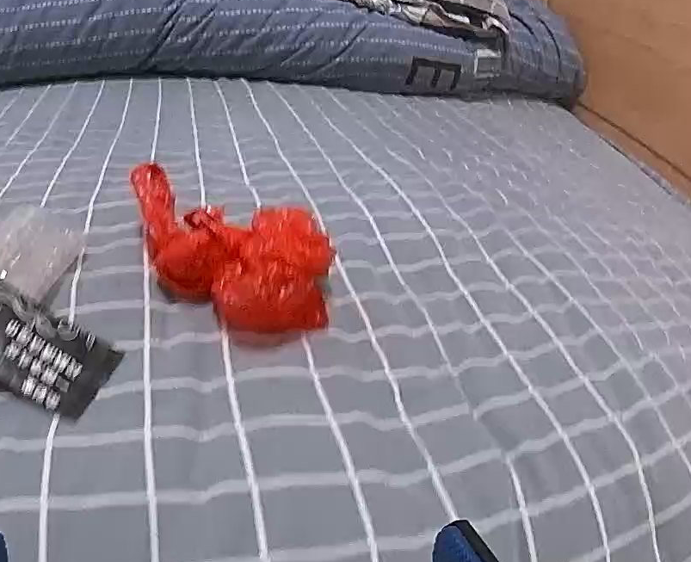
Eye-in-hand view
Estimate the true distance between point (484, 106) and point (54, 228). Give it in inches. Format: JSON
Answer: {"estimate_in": 37.0}
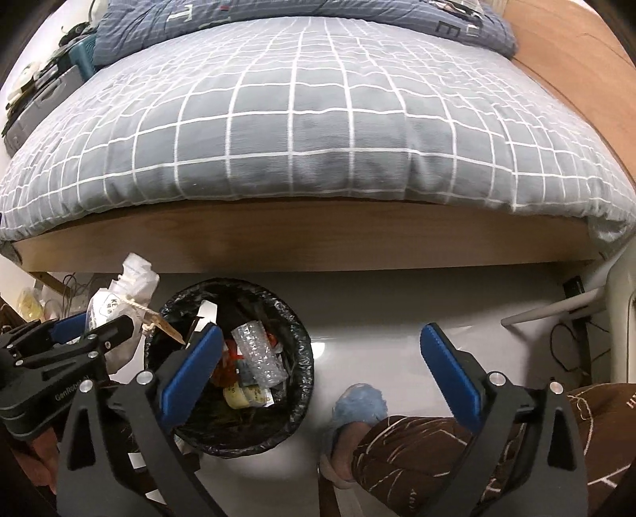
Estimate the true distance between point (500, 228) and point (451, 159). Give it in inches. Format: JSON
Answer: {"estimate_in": 7.4}
